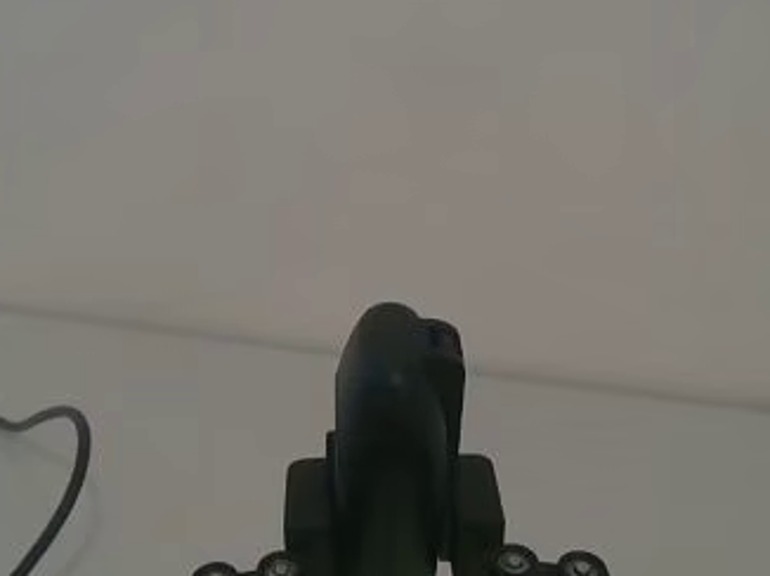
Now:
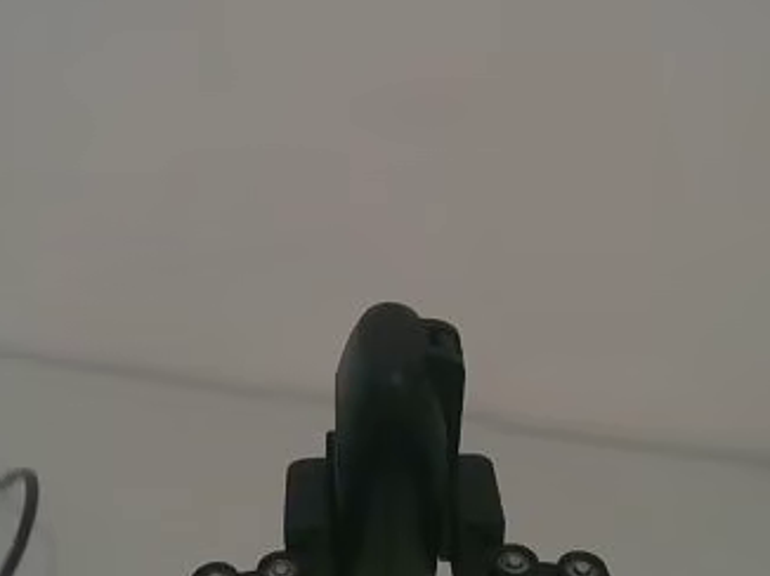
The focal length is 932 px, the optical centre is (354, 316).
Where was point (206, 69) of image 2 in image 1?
[218, 12]
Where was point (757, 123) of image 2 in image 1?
out of view
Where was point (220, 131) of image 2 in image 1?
[232, 76]
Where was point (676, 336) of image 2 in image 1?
[693, 288]
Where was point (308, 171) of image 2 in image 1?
[321, 118]
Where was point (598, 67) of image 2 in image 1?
[621, 11]
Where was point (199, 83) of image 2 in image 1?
[211, 27]
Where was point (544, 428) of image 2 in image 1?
[557, 382]
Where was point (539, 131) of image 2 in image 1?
[559, 77]
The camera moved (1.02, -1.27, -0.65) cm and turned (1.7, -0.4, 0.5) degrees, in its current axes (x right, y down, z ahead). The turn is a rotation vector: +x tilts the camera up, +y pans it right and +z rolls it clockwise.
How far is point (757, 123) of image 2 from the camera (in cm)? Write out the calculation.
Same point in image 1: out of view, so can't triangulate
Depth by eye ≈ 44.3 cm
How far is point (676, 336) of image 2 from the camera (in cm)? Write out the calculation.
Same point in image 1: (693, 288)
Lens distortion: small
Without the rotation = (693, 288) rotated by (-1.7, 0.4, -0.5) degrees = (700, 313)
Parallax in x = 700 - 676 = 24 px
Pixels from centre = 700 - 354 = 346 px
Depth = (focal length · move right - pixels from centre · move ahead) / parallax = (932 · 1.02 - 346 · (-0.65)) / 24 = (950.64 - (-224.9)) / 24 = 1175.54 / 24 = 49.0 cm
